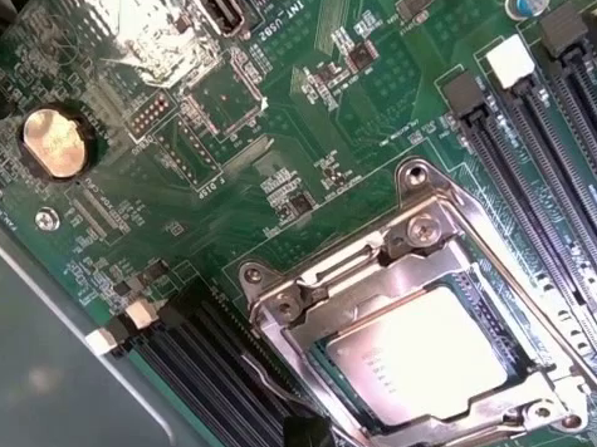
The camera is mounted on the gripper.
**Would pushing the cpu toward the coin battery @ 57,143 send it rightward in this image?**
No

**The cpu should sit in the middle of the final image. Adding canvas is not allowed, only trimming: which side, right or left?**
Left

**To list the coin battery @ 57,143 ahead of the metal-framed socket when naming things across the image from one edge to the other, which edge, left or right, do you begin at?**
Left

